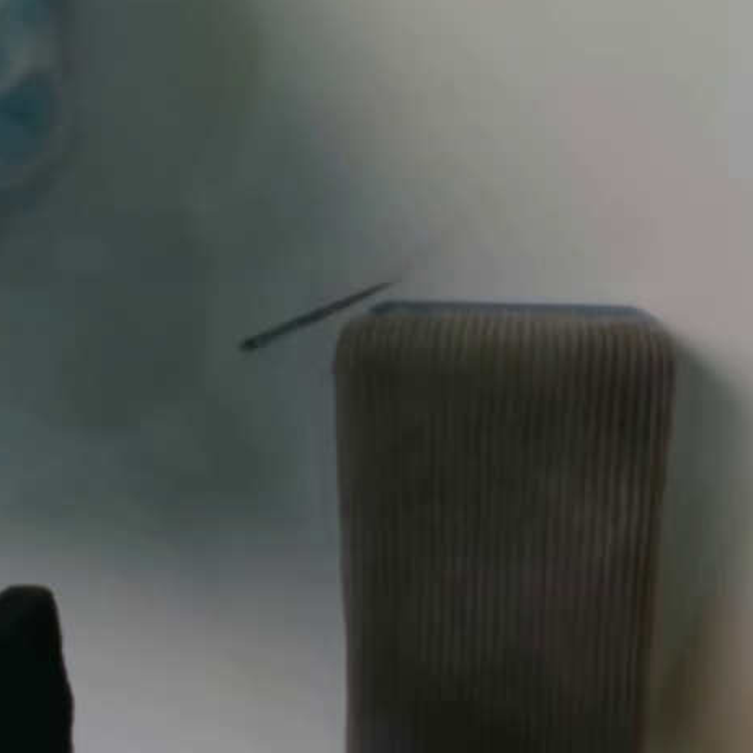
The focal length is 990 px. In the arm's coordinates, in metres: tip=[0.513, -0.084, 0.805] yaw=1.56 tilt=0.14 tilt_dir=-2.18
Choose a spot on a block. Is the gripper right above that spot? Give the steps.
Block: pixel (505, 526)
Where the gripper would land: (459, 448)
Gap right in the picture ≈ 0.008 m
Gap up in the picture ≈ -0.014 m
Picture right, in the arm's axes = (cos(yaw), sin(yaw)) = (cos(1.56), sin(1.56)) = (0.011, 1.000)
Picture up, in the arm's axes = (-sin(yaw), cos(yaw)) = (-1.000, 0.011)
Move = gap right · picture right + gap up · picture up = 0.008 · (0.011, 1.000) + (-0.014) · (-1.000, 0.011) = (0.014, 0.008) m
New position = tip + move = (0.513, -0.084) + (0.014, 0.008) = (0.527, -0.076) m
Length of the move = √(0.014² + 0.008²) = 0.016 m
Lined up (within 0.02 m)? 0.016 < 0.02, so yes
